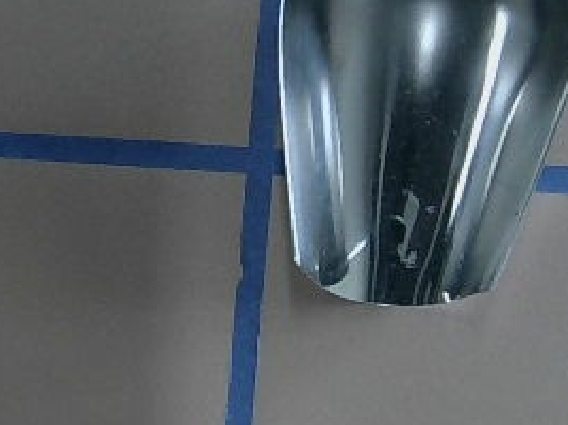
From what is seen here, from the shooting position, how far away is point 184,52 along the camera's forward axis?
367mm

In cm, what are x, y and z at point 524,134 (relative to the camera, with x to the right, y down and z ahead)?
(7.7, -2.5, 33.5)

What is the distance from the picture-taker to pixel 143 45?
1.203 ft

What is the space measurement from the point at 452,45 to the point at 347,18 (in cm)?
3.5

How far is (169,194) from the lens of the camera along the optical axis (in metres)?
0.365

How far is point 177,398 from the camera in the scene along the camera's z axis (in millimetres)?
363

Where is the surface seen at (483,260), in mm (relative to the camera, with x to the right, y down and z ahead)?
(67, 16, 343)

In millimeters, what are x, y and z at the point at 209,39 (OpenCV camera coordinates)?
(-28, -64, 367)

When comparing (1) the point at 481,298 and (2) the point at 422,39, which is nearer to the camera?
(2) the point at 422,39

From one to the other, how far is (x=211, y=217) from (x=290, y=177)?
40 millimetres

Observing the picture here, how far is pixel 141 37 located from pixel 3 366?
135 mm

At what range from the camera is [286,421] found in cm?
36.3

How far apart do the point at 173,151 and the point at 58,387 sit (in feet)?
0.325

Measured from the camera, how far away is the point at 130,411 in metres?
0.362

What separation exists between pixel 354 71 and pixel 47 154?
0.389 ft

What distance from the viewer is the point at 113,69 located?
14.42 inches

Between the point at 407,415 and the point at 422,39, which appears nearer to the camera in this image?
the point at 422,39

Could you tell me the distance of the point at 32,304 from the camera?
1.192ft

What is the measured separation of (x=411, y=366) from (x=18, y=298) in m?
0.148

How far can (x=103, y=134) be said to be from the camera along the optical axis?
0.366m
